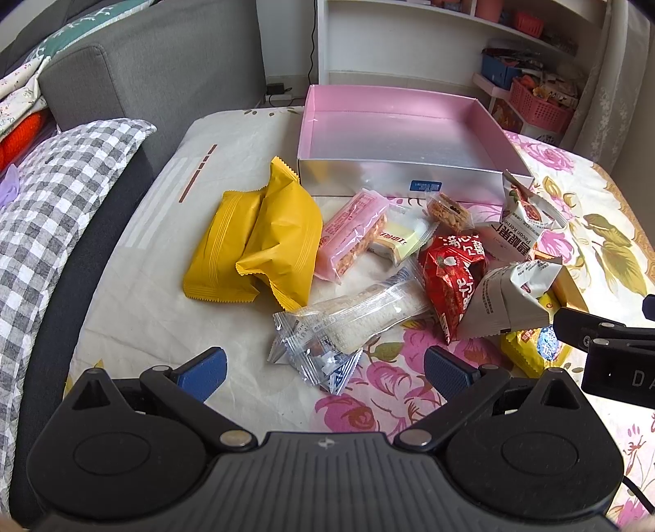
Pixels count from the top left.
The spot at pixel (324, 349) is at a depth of 191 mm.
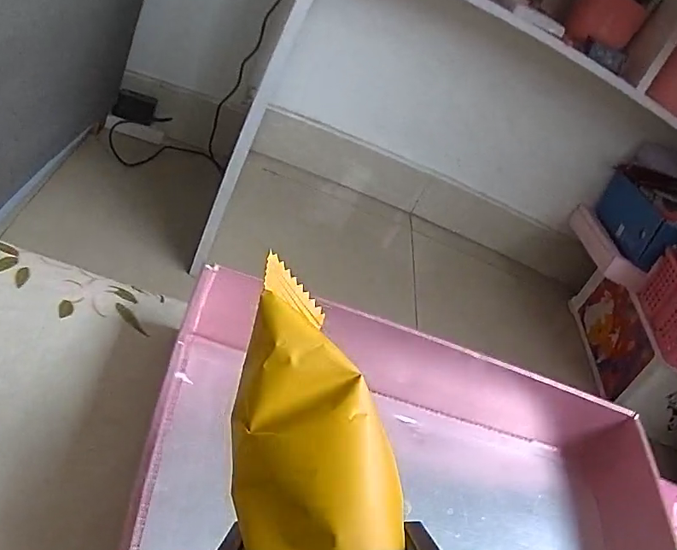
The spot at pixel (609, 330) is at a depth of 1063 mm.
